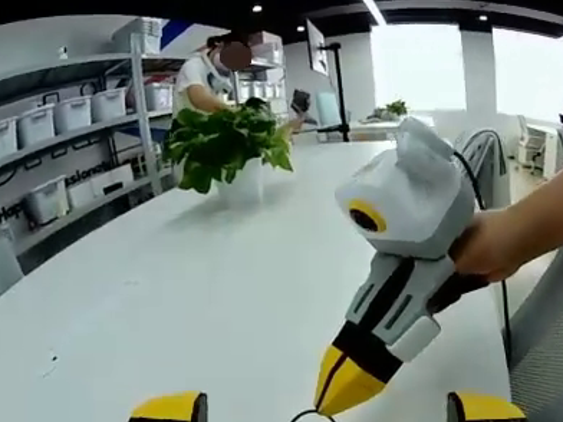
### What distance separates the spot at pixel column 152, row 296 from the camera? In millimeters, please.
I'd estimate 473 millimeters.

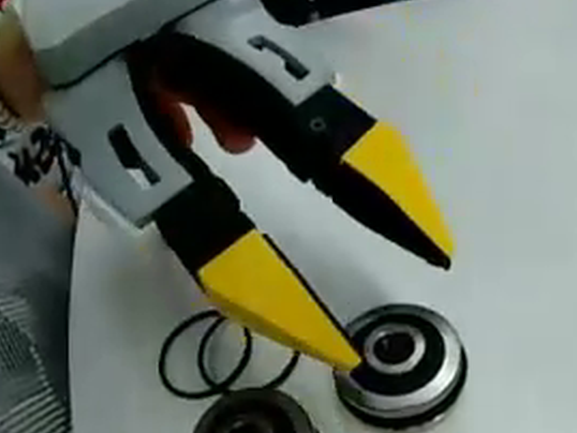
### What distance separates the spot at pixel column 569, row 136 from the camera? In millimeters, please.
I'd estimate 237 millimeters.

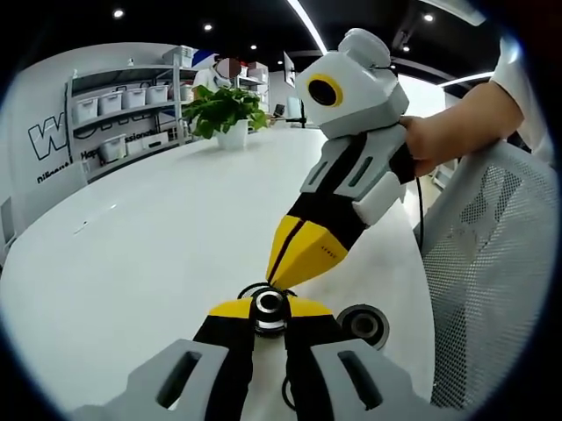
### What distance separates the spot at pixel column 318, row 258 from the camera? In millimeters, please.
I'd estimate 98 millimeters.

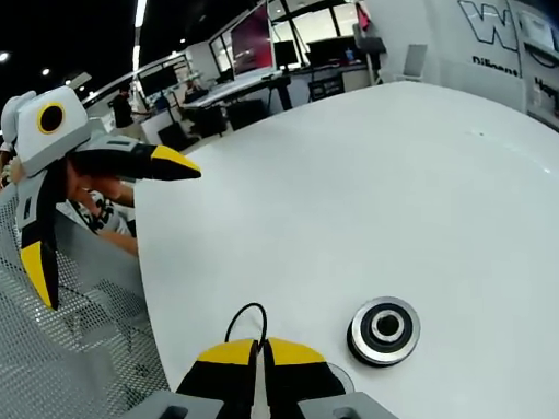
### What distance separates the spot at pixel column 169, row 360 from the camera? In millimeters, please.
I'd estimate 129 millimeters.

